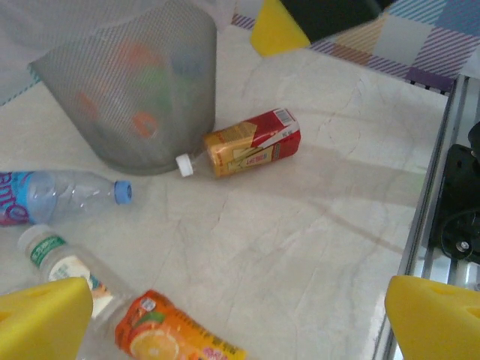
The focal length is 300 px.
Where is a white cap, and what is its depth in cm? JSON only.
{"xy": [184, 165], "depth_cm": 40.9}
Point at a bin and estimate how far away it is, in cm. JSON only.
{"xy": [142, 97], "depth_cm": 32.6}
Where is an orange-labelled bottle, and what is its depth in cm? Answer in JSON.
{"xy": [169, 337], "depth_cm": 27.5}
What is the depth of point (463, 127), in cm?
51.3
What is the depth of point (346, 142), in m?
0.49
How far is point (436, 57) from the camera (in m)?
0.60
